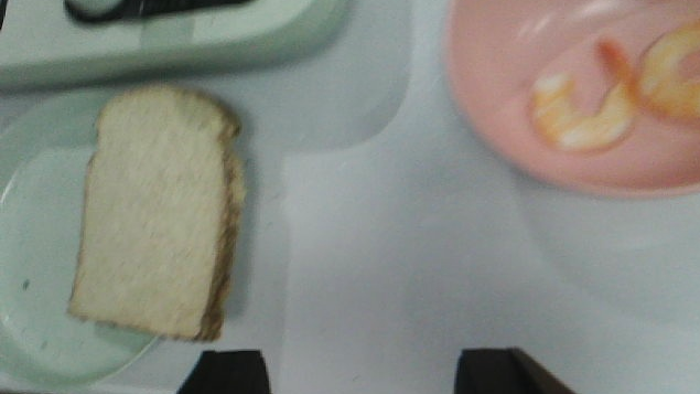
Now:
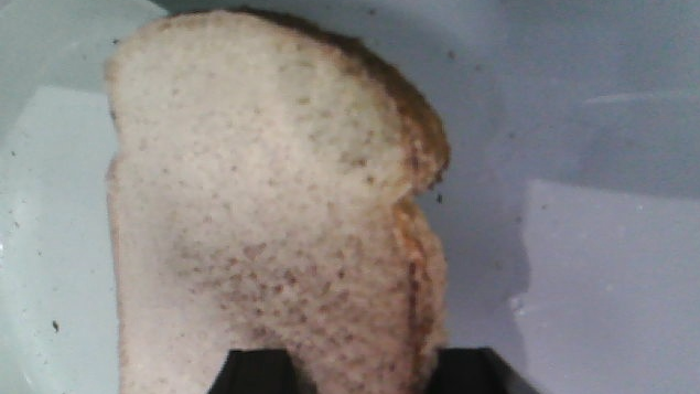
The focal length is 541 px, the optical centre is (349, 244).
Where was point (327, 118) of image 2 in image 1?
[193, 115]
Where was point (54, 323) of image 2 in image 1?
[25, 283]
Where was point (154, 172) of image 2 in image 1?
[115, 153]
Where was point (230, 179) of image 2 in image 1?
[151, 145]
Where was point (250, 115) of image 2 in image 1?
[162, 119]
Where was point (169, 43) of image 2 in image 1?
[128, 99]
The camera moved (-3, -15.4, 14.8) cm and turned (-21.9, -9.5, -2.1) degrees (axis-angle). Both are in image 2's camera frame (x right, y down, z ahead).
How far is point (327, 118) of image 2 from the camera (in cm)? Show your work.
In image 1: (193, 115)
Lens distortion: small
Without the rotation = (193, 115) rotated by (21.9, 9.5, 2.1) degrees = (277, -135)
Disparity in y = -135 - 118 = -253 px
Pixels from centre = -135 - 244 = -379 px
Depth = (focal length × move down - pixels from centre × move ahead) / disparity = (541 × (-15.4) - (-379) × 14.8) / (-253) = (-8331.4 - (-5609.2)) / (-253) = -2722.2 / (-253) = 10.8 cm
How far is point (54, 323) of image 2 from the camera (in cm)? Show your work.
In image 1: (25, 283)
Lens distortion: small
Without the rotation = (25, 283) rotated by (21.9, 9.5, 2.1) degrees = (128, 65)
Disparity in y = 65 - 323 = -258 px
Pixels from centre = 65 - 244 = -179 px
Depth = (focal length × move down - pixels from centre × move ahead) / disparity = (541 × (-15.4) - (-179) × 14.8) / (-258) = (-8331.4 - (-2649.2)) / (-258) = -5682.2 / (-258) = 22.0 cm
